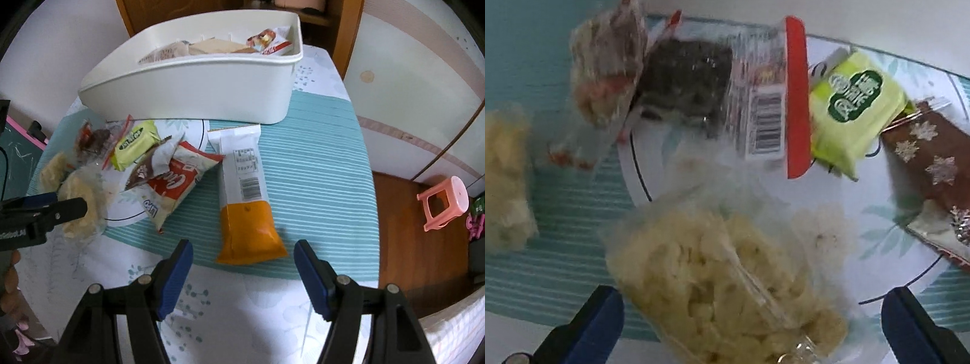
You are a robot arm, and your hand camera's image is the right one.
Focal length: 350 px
**Planning a pinch grasp on the lime-green packet at 856,111: how wide is it?
[A] 0.4 inches [B] 1.5 inches [C] 0.2 inches [D] 0.8 inches**
[B] 1.5 inches

**Give the 3D distance separating the dark seaweed-like pack at 681,82 and the brown packet at 950,169.
[A] 1.3 inches [B] 5.0 inches [C] 2.5 inches [D] 0.6 inches**
[B] 5.0 inches

**How far back from the lens is the dark seaweed-like pack at 681,82?
[A] 9.1 inches [B] 5.9 inches**
[B] 5.9 inches

